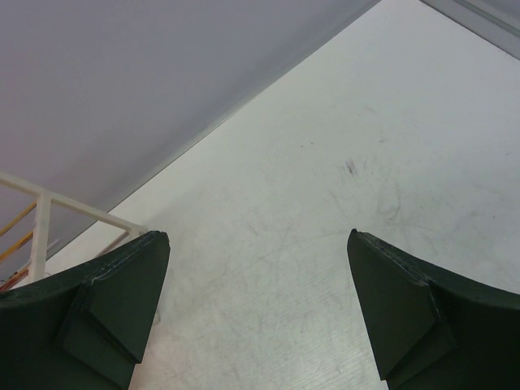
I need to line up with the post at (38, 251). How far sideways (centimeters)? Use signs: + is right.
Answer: -27.6
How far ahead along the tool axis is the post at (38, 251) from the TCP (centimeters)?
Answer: 12.1
